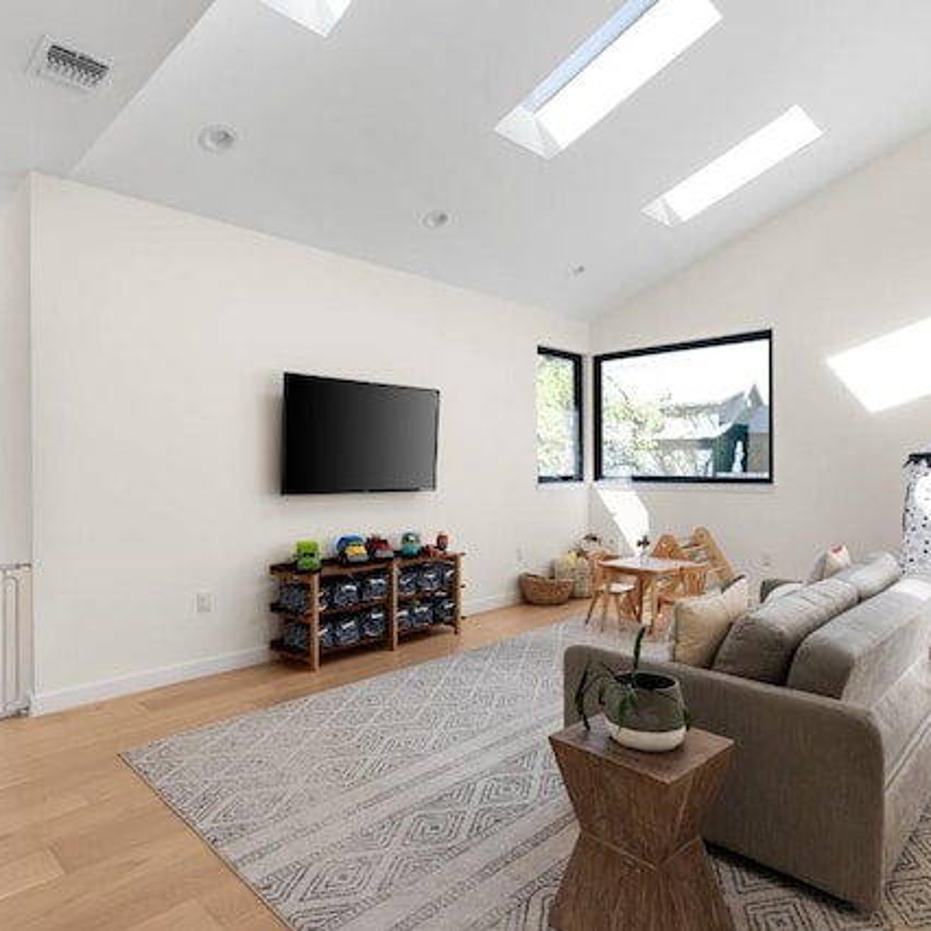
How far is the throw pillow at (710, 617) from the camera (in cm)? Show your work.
Endpoints: (741, 576), (681, 664)
Actual span ~ 36.7 cm
Span in pixels = sqrt((741 - 681)**2 + (664 - 576)**2) = 107 px
Focal length ~ 660 px
Depth = focal length * actual span / span in pixels = 660 * 36.7 / 107 = 226.4 cm
